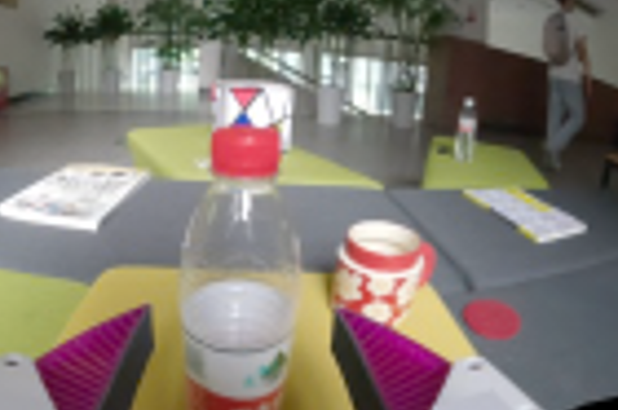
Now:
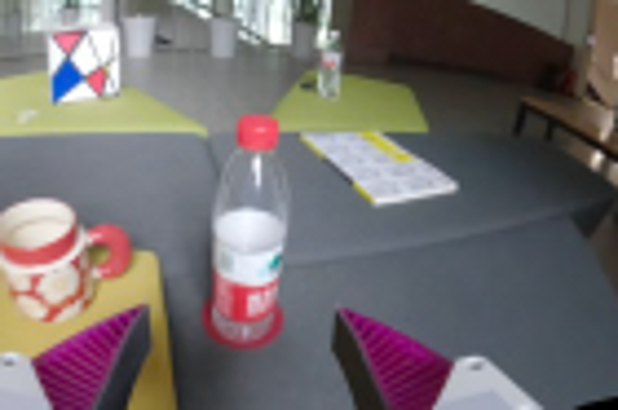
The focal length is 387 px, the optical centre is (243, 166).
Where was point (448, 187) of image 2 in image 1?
[581, 228]
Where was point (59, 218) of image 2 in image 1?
[389, 235]
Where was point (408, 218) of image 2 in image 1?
[562, 251]
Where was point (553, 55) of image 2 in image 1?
out of view
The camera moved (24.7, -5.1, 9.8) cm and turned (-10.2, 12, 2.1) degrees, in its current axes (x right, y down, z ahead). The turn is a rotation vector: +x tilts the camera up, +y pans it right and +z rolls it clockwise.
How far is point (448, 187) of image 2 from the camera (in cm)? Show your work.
In image 1: (581, 228)
Lens distortion: too large to triangulate
Depth ≈ 72.1 cm
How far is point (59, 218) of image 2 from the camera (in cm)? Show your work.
In image 1: (389, 235)
Lens distortion: too large to triangulate
Depth ≈ 33.2 cm
